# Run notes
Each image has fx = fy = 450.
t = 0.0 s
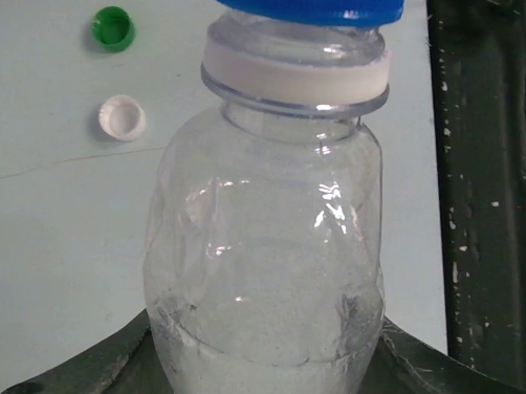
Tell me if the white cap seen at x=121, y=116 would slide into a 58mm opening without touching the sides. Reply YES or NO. YES.
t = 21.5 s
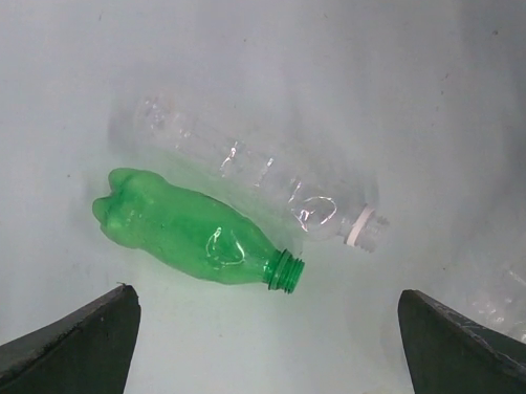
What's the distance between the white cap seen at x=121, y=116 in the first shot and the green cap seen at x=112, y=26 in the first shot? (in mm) The distance is about 70mm.
